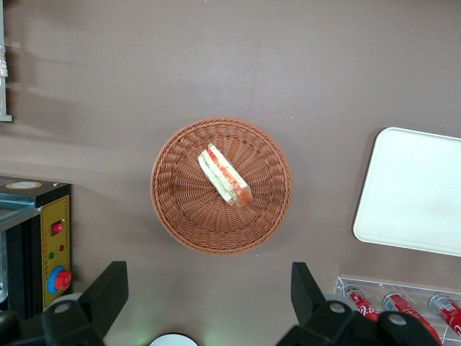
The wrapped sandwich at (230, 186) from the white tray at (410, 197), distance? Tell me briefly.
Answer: Close to 428 millimetres.
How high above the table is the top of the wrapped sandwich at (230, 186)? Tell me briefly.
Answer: It reaches 132 millimetres.
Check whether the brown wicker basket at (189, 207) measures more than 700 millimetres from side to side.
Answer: no
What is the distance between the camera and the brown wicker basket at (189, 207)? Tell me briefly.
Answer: The brown wicker basket at (189, 207) sits about 628 millimetres away.
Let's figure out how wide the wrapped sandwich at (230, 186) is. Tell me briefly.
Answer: About 49 millimetres.
